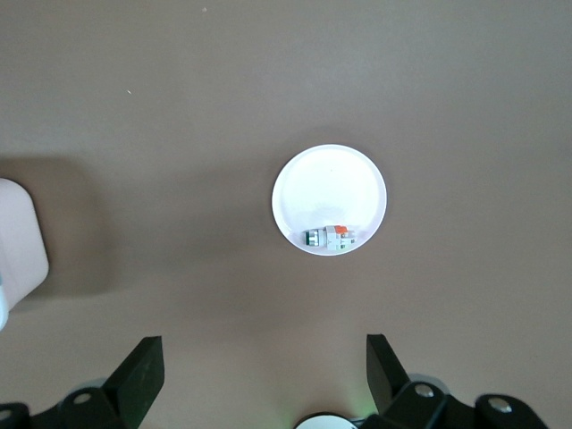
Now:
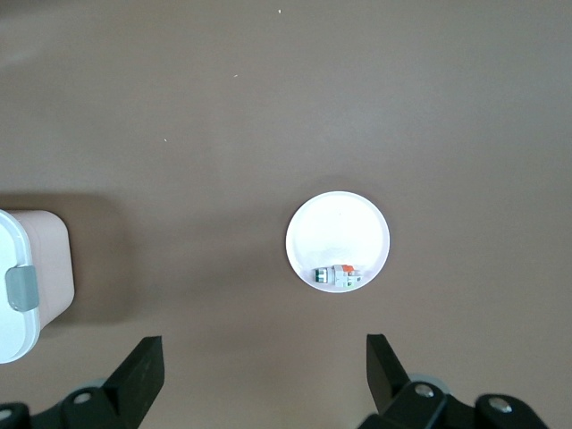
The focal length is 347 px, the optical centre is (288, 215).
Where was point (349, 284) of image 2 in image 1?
[343, 247]
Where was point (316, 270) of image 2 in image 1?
[307, 232]
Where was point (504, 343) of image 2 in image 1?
[506, 301]
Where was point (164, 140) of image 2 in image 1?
[128, 92]
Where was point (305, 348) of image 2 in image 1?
[297, 312]
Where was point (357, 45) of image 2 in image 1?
out of view
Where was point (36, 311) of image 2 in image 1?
[2, 291]
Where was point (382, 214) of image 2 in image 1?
[378, 169]
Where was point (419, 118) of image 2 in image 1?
[421, 55]
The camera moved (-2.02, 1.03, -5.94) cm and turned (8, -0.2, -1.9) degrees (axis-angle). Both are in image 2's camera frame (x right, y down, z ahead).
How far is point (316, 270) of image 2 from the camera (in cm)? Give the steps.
Match in image 1: (307, 232)
Lens distortion: small
With the camera's turn undone = (307, 232) rotated by (-8, 0.2, 1.9) degrees = (307, 282)
Parallax in y = 282 - 270 = 12 px
Pixels from centre = 282 - 215 = 67 px
Depth = (focal length × move down - pixels from centre × move ahead) / parallax = (347 × 1.03 - 67 × (-5.94)) / 12 = (357.41 - (-397.98)) / 12 = 755.39 / 12 = 62.9 cm
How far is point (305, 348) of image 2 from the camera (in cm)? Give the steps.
Match in image 1: (297, 312)
Lens distortion: small
With the camera's turn undone = (297, 312) rotated by (-8, 0.2, 1.9) degrees = (294, 367)
Parallax in y = 367 - 348 = 19 px
Pixels from centre = 367 - 215 = 152 px
Depth = (focal length × move down - pixels from centre × move ahead) / parallax = (347 × 1.03 - 152 × (-5.94)) / 19 = (357.41 - (-902.88)) / 19 = 1260.29 / 19 = 66.3 cm
